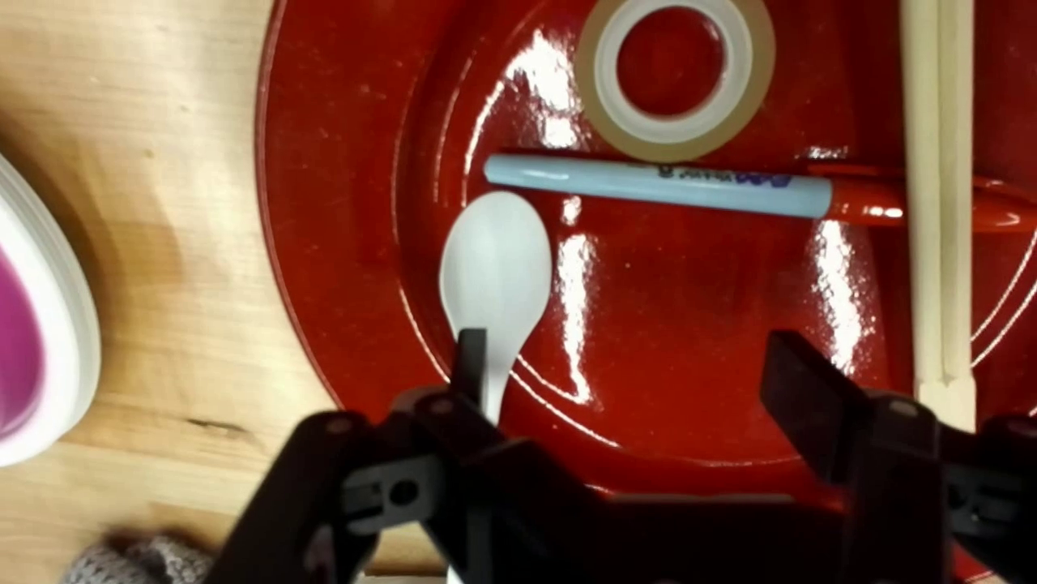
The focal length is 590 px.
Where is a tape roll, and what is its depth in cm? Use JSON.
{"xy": [660, 139], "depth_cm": 15.3}
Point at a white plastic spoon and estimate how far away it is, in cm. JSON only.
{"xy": [495, 268], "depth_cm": 17.7}
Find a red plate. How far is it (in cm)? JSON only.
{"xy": [416, 86], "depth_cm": 15.6}
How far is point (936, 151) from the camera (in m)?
0.140
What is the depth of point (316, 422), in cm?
10.8
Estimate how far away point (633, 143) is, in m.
0.155
